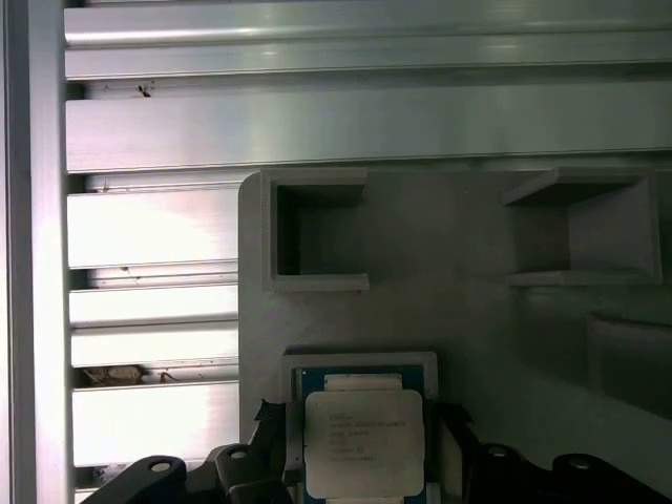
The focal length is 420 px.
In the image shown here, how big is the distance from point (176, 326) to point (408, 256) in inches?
3.88

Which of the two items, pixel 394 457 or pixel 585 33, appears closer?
pixel 394 457

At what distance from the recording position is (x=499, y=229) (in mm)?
168

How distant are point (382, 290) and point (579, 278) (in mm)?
68

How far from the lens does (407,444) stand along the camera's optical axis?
5.87 inches

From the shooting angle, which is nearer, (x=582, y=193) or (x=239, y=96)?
(x=582, y=193)

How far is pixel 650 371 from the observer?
0.139 meters

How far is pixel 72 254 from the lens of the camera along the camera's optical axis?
0.555ft

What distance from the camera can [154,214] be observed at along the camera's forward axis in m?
0.171

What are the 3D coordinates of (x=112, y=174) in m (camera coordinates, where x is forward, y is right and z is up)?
(0.173, -0.093, 0.035)

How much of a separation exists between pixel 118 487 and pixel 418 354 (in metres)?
0.102

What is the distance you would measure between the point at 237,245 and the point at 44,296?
8.2 cm

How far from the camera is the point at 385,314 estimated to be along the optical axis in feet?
0.544

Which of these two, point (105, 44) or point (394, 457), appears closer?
point (394, 457)

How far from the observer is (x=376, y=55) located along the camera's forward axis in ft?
0.586

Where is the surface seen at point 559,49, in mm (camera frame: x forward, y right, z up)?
(181, 99, 92)

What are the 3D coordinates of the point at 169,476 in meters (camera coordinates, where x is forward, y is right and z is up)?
(0.099, -0.039, -0.052)

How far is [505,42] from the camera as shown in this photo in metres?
0.180

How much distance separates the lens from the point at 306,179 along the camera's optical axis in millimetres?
131

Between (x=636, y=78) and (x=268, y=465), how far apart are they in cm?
21.7
